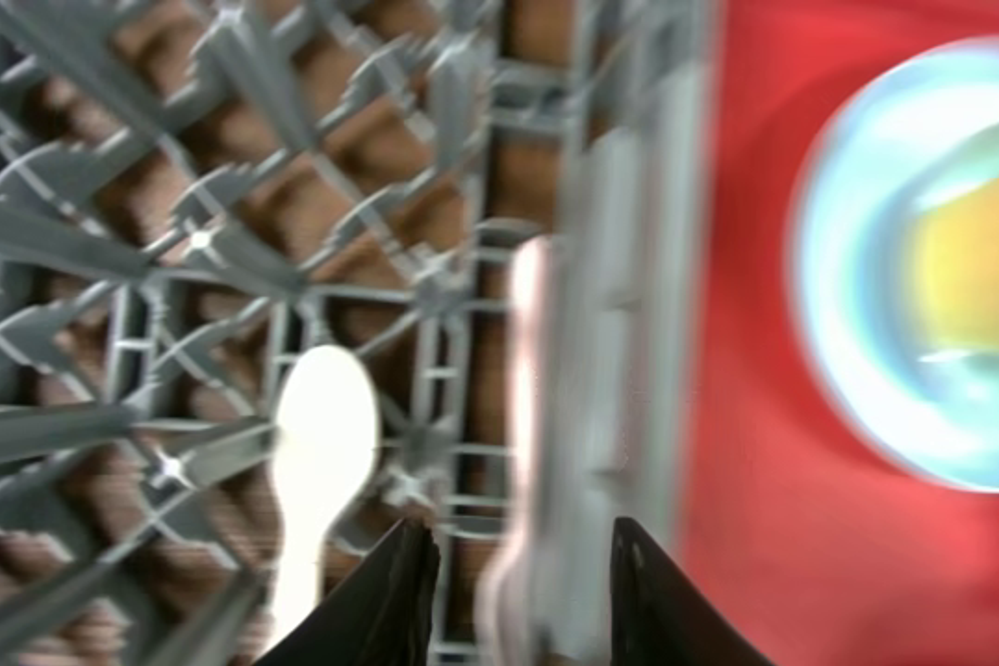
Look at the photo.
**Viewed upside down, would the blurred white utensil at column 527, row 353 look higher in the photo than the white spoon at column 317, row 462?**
no

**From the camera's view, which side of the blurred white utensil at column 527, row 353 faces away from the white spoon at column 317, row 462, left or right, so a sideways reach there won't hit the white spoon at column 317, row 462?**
right

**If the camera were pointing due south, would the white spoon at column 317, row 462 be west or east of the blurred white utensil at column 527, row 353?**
east

